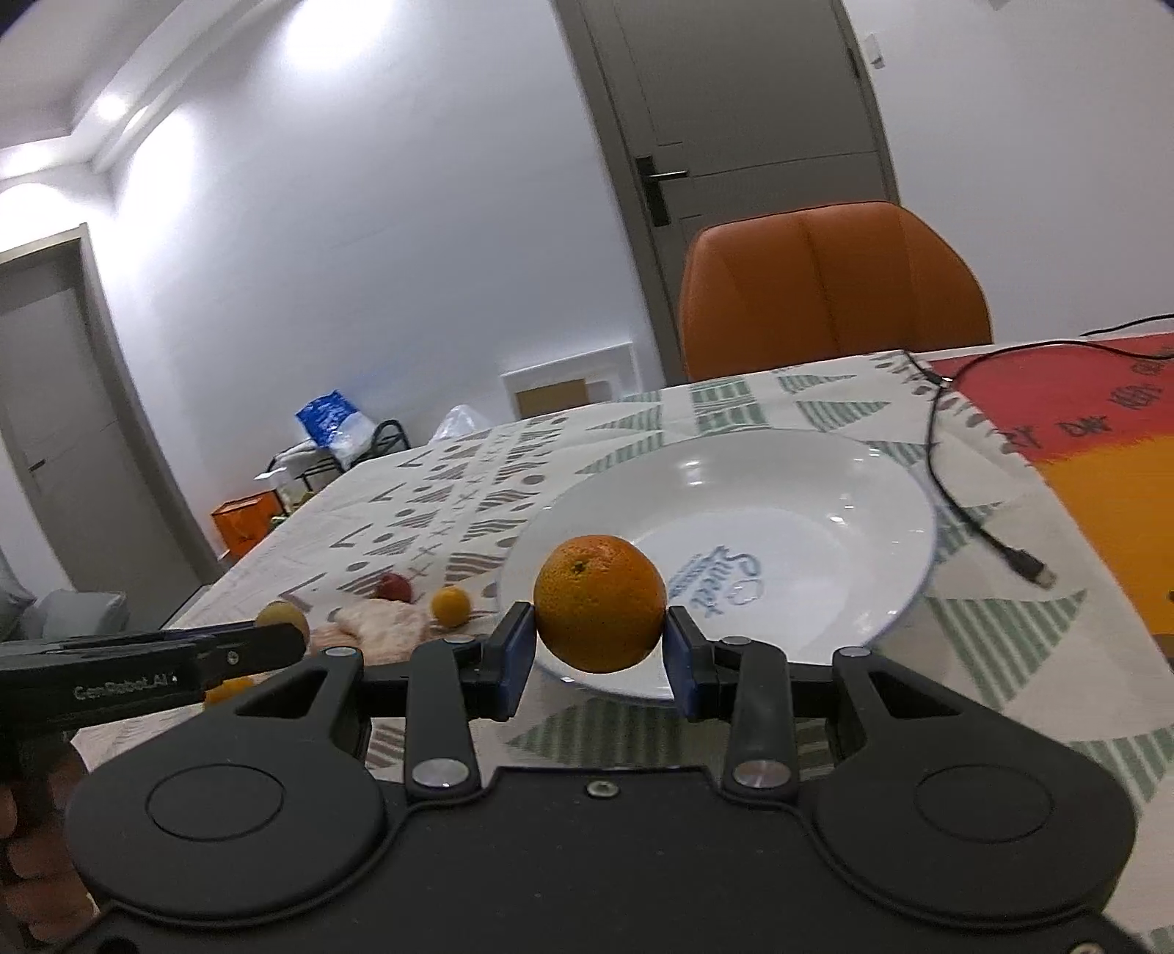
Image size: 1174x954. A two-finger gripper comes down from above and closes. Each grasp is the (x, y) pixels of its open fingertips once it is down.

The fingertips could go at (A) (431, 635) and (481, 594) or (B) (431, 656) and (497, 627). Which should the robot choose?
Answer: A

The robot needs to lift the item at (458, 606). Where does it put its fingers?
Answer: [[424, 625], [484, 598]]

